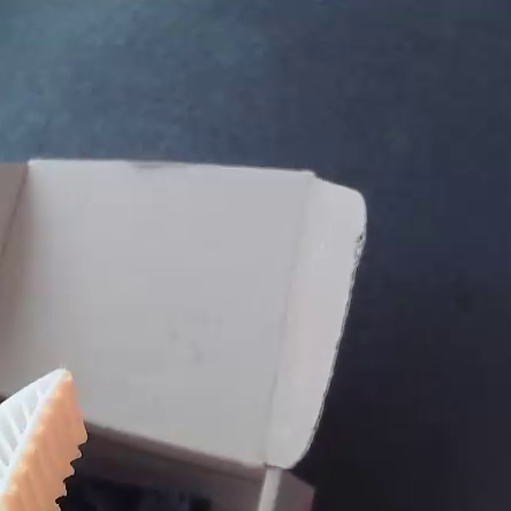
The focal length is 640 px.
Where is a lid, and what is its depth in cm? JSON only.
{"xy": [185, 287], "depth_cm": 27.2}
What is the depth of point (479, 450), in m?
0.32
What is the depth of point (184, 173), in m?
0.29
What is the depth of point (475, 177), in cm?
39.5
